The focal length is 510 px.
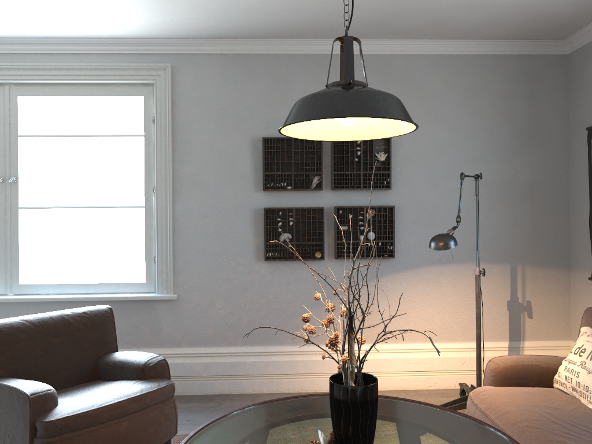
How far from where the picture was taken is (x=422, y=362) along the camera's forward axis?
4.03m

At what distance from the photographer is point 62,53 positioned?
397cm

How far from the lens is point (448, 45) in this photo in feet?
13.3

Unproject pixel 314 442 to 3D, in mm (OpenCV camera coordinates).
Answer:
(67, 822, 1882)

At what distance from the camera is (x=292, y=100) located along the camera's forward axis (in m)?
4.03

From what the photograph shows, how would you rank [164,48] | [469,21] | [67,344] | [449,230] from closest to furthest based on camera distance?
[449,230] → [67,344] → [469,21] → [164,48]

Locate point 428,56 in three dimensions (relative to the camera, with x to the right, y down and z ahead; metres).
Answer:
(1.05, -1.29, 4.08)

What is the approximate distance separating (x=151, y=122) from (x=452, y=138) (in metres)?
2.38

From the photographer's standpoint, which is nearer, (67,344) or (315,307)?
(67,344)

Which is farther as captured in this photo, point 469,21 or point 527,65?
point 527,65

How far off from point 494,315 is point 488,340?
204 millimetres

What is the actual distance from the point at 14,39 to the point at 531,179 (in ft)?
13.6

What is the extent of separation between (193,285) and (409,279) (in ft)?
5.56

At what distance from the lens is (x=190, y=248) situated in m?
4.00

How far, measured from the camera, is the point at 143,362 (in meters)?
2.93

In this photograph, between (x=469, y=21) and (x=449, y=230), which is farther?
(x=469, y=21)

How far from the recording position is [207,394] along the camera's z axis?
396 cm

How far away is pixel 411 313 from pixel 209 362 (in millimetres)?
1631

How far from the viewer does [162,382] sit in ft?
9.39

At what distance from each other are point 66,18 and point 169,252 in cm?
179

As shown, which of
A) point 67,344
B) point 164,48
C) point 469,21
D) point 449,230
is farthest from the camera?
point 164,48

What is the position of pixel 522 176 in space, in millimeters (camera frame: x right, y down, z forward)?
(1812, -341, 4105)

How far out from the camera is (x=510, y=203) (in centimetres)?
410
